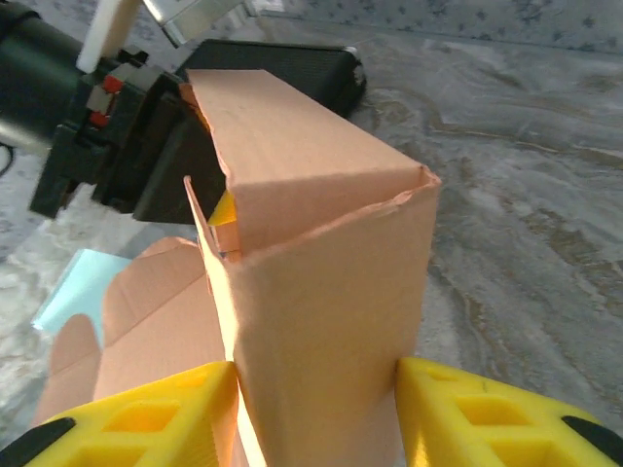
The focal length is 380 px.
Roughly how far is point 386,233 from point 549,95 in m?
0.408

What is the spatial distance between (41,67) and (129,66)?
0.033 m

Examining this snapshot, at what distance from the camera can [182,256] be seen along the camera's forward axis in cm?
24.5

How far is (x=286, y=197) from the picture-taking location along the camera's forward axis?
0.227 feet

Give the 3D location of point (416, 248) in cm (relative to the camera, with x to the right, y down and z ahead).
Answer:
(2.2, 0.3, 8.0)

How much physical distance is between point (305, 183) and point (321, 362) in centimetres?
3.8

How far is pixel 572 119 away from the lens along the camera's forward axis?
1.182ft

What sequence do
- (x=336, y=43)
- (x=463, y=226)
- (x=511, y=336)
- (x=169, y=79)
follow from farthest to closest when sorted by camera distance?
1. (x=336, y=43)
2. (x=463, y=226)
3. (x=511, y=336)
4. (x=169, y=79)

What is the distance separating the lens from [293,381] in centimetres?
7.9

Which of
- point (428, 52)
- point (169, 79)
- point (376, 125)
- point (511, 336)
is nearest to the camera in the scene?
point (169, 79)

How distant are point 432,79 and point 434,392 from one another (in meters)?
0.461

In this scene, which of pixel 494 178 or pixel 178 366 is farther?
pixel 494 178

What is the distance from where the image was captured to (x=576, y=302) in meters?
0.281

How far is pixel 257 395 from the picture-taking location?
0.264 feet

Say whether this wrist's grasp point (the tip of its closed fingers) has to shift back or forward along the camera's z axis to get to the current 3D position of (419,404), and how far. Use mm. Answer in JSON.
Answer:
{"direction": "back", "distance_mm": 18}

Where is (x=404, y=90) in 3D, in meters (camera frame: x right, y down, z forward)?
(0.113, -0.176, 0.467)

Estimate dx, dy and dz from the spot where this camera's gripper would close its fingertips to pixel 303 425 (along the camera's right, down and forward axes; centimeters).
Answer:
(-0.3, 0.8, -0.7)

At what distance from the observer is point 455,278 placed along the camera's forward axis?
1.067 feet

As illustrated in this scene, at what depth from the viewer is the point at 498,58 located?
0.435 meters

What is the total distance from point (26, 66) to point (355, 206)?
0.153m

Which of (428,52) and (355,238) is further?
(428,52)

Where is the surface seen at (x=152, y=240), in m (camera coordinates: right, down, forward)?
(-0.211, 0.009, 0.498)

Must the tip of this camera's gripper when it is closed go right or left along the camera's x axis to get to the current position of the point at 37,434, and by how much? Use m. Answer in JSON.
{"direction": "left", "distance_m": 0.045}

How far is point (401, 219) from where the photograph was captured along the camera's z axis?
75mm

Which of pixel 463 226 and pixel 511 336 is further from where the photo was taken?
pixel 463 226

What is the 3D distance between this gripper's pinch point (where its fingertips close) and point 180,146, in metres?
0.126

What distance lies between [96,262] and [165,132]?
13.79 inches
